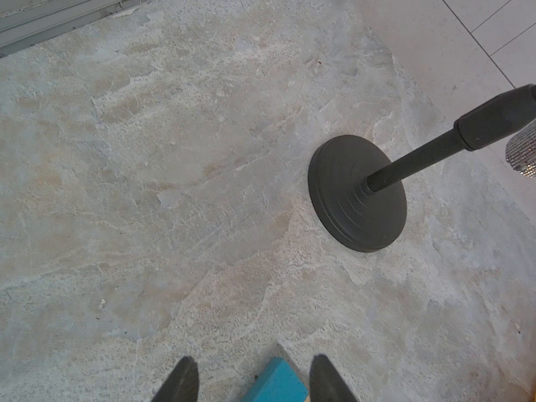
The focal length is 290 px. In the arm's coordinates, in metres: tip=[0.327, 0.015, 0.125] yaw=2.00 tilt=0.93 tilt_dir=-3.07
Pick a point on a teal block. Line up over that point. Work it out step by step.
Teal block: at (270, 400)
Going straight down, the gripper lands at: (183, 345)
Offset right in the picture ≈ 0.056 m
Offset up in the picture ≈ -0.031 m
Picture right, in the arm's axes = (cos(yaw), sin(yaw)) = (cos(2.00), sin(2.00)) = (-0.416, 0.909)
Picture up, in the arm's axes = (-sin(yaw), cos(yaw)) = (-0.909, -0.416)
Move = offset right · picture right + offset up · picture up = 0.056 · (-0.416, 0.909) + (-0.031) · (-0.909, -0.416) = (0.005, 0.064) m
New position = tip + move = (0.327, 0.015) + (0.005, 0.064) = (0.332, 0.079) m
Distance to move = √(0.005² + 0.064²) = 0.064 m
Lined up already (within 0.02 m)? 0.064 ≥ 0.02, so no
